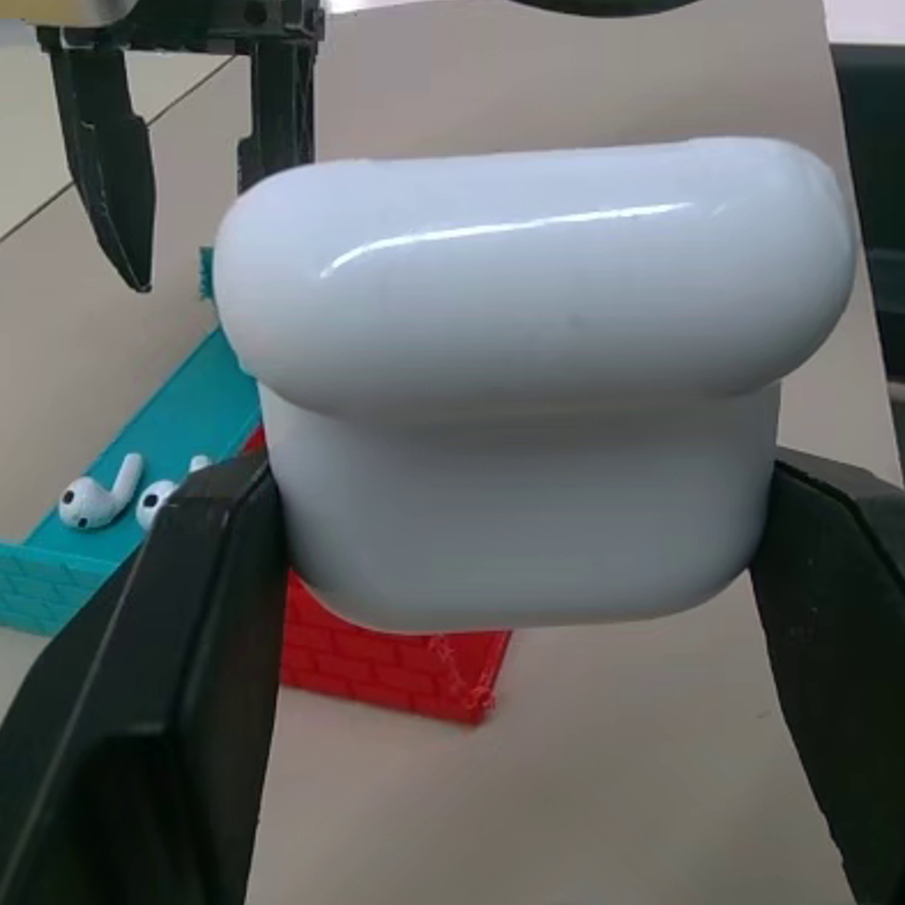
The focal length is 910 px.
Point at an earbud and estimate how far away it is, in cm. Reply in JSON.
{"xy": [90, 505], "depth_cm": 25.1}
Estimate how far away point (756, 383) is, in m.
0.074
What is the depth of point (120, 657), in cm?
6.4
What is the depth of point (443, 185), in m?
0.072
